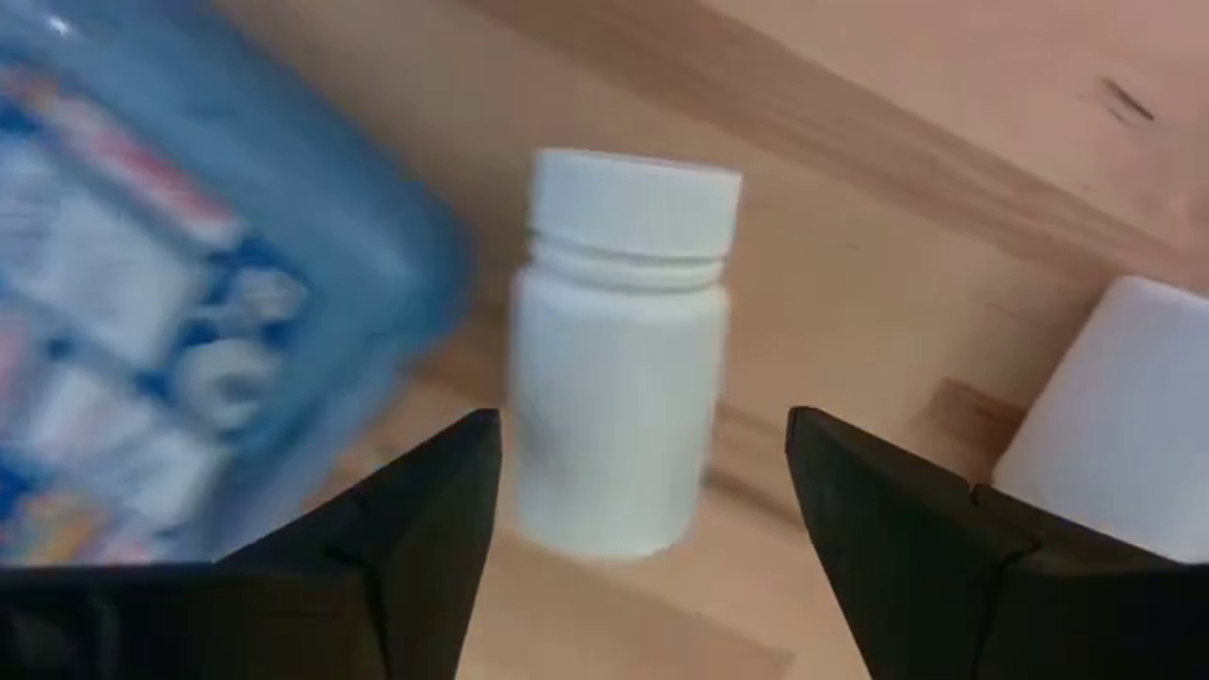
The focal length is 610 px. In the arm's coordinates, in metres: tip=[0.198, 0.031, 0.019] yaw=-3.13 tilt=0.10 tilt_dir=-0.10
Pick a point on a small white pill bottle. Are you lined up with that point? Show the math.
Small white pill bottle: at (624, 359)
Spot straight below the gripper: (661, 445)
Error right in the picture ~ -0.007 m
Error up in the picture ~ 0.016 m
Picture right, in the arm's axes = (cos(yaw), sin(yaw)) = (cos(-3.13), sin(-3.13)) = (-1.000, -0.012)
Picture up, in the arm's axes = (-sin(yaw), cos(yaw)) = (0.012, -1.000)
Move = error right * picture right + error up * picture up = -0.007 * (-1.000, -0.012) + 0.016 * (0.012, -1.000) = (0.007, -0.016) m
Target = tip + move = (0.198, 0.031) + (0.007, -0.016) = (0.205, 0.015) m
Length of the move = sqrt(0.007**2 + (-0.016)**2) = 0.017 m
Lined up (within 0.02 m)? 0.017 < 0.02, so yes
